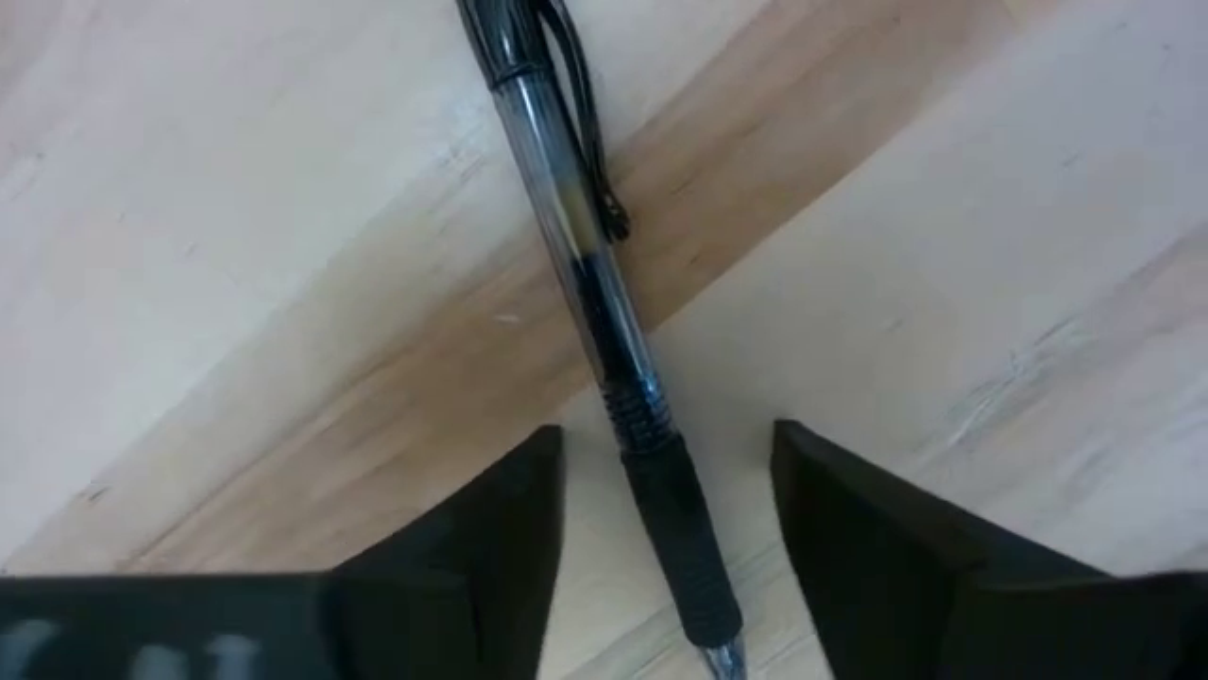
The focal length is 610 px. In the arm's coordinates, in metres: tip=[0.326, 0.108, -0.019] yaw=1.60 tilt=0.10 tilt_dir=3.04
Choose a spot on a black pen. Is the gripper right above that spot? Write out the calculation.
Black pen: pixel (603, 331)
Going straight down, the gripper lands at: (667, 452)
Offset right in the image ~ -0.011 m
Offset up in the image ~ 0.026 m
Image right, in the arm's axes = (cos(yaw), sin(yaw)) = (cos(1.60), sin(1.60)) = (-0.029, 1.000)
Image up, in the arm's axes = (-sin(yaw), cos(yaw)) = (-1.000, -0.029)
Move = offset right * image right + offset up * image up = -0.011 * (-0.029, 1.000) + 0.026 * (-1.000, -0.029) = (-0.026, -0.012) m
New position = tip + move = (0.326, 0.108) + (-0.026, -0.012) = (0.300, 0.096) m
Distance to move = sqrt((-0.026)**2 + (-0.012)**2) = 0.029 m
Lined up (within 0.02 m)? 0.029 >= 0.02, so no
